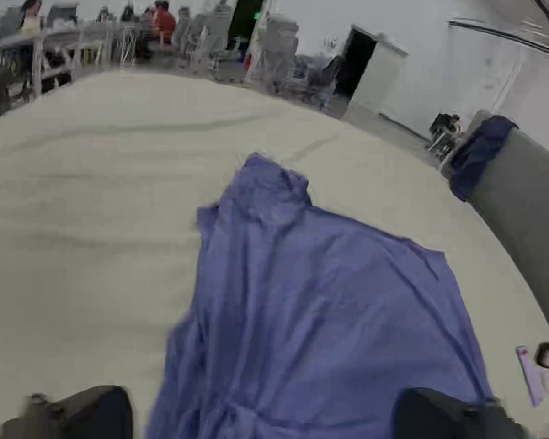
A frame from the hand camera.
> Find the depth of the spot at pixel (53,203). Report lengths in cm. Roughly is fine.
about 30 cm
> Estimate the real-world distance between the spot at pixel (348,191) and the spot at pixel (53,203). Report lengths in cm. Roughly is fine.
about 60 cm
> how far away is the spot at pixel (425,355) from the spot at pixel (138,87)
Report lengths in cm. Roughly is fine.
about 117 cm
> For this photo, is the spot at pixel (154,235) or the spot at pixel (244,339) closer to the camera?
the spot at pixel (244,339)
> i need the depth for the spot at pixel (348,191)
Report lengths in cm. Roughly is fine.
about 62 cm
